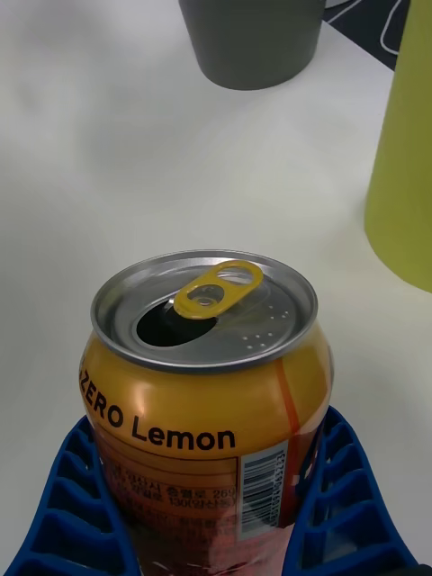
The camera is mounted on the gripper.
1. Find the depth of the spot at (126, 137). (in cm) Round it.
The spot at (126, 137) sits about 45 cm away.
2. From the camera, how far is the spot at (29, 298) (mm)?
378 mm, roughly.
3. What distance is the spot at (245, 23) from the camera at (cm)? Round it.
36 cm, roughly.
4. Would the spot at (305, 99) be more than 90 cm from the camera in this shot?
No
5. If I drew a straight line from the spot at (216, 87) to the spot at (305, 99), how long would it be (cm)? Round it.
The distance is about 12 cm.
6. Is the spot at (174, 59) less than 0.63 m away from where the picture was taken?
Yes
